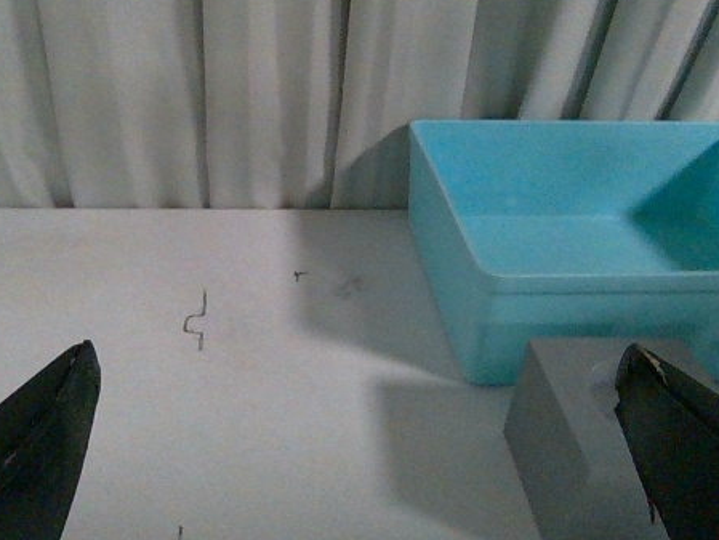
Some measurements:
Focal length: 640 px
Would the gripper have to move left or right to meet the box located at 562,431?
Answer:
right
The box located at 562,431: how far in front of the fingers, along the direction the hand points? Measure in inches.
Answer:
6 in
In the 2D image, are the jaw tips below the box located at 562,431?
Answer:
no
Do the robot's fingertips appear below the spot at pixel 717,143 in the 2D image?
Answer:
yes
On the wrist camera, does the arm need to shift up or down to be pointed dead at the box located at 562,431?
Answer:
down
